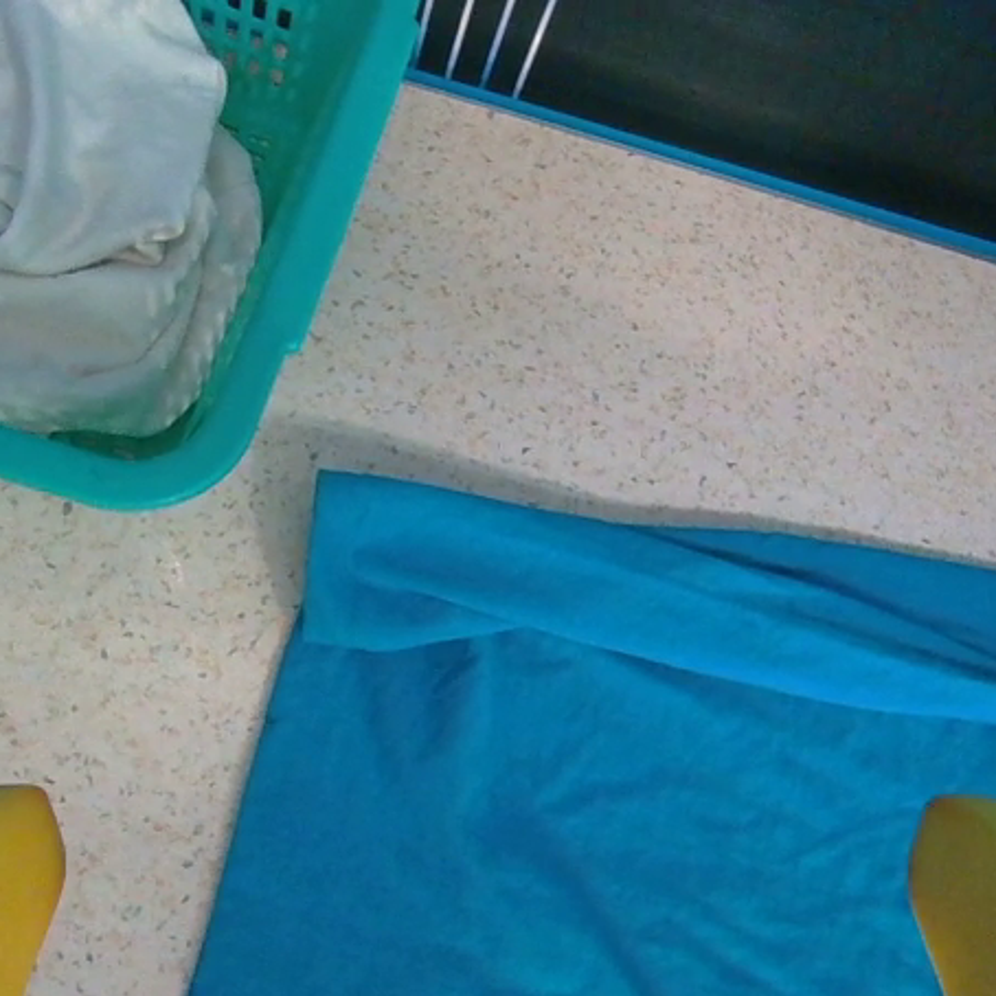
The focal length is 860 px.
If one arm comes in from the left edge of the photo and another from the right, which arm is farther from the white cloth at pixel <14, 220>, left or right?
right
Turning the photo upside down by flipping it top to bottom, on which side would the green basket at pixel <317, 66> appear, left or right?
left
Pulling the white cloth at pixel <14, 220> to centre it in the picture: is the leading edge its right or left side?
right
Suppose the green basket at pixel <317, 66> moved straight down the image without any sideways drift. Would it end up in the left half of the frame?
yes
